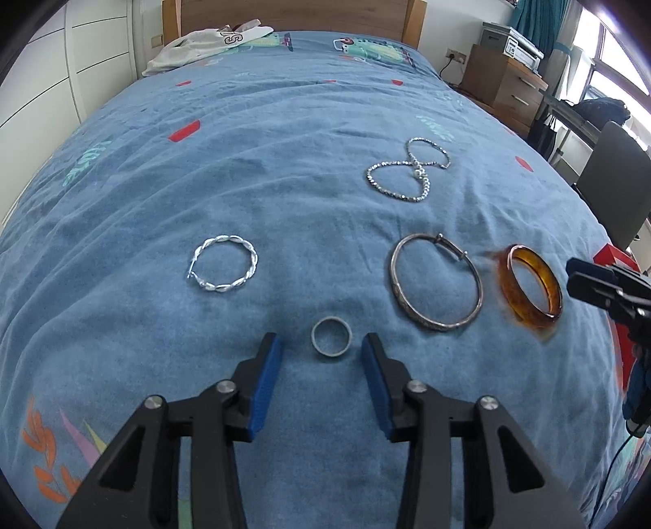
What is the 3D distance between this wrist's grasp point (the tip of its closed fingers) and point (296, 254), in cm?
5.0

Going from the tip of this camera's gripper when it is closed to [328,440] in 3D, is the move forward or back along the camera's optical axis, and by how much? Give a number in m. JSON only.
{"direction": "back", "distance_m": 0.035}

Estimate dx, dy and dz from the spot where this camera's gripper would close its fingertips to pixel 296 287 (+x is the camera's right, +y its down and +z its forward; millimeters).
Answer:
(-13, -27, 3)

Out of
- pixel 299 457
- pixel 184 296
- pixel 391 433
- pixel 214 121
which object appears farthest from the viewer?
pixel 214 121

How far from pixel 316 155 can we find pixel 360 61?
83.9 cm

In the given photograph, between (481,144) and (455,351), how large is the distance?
37.6 centimetres

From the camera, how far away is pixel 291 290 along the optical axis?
13.2 cm

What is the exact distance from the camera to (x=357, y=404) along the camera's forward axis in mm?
106

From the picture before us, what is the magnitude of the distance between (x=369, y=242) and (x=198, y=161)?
0.16 m

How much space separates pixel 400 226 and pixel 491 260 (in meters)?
0.08

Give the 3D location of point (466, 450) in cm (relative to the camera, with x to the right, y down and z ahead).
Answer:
(4.9, 6.0, 5.8)

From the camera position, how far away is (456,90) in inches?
43.51

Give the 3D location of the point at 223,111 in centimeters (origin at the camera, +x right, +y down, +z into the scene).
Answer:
(-12.7, -21.0, 25.5)

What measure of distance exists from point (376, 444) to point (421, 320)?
7.2cm

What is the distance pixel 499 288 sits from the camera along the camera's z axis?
14.6 cm

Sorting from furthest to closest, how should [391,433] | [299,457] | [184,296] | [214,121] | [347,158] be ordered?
1. [214,121]
2. [347,158]
3. [184,296]
4. [299,457]
5. [391,433]

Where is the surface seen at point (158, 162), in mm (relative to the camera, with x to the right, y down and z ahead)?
(-152, -104, 179)

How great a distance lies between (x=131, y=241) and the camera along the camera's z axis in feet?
0.44

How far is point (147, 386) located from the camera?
0.305 feet

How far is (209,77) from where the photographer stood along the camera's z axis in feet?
1.38

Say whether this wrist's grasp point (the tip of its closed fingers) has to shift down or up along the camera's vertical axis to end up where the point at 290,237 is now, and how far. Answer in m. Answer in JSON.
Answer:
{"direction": "up", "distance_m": 0.057}

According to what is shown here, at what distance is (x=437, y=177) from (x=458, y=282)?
0.12 meters

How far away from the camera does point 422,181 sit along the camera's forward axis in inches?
7.83

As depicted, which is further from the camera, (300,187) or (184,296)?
(300,187)

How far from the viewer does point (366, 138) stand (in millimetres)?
232

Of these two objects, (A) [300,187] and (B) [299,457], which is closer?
(B) [299,457]

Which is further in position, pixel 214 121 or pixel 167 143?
pixel 214 121
